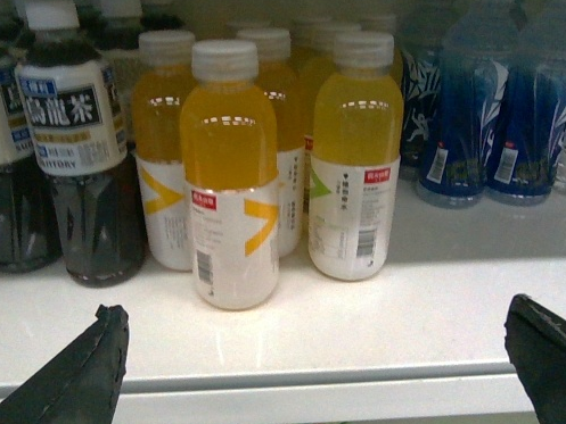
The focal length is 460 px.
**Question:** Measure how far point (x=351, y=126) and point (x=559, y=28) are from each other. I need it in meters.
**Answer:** Looks like 0.269 meters.

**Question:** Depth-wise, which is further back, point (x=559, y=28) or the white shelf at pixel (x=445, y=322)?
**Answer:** point (x=559, y=28)

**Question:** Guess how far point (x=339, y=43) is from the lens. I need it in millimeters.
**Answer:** Roughly 299 millimeters.

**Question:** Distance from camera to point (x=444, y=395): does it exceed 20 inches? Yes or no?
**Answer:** no

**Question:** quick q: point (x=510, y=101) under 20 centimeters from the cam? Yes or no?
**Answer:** no

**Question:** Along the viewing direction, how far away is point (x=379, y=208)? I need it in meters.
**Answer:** The depth is 0.339 meters.

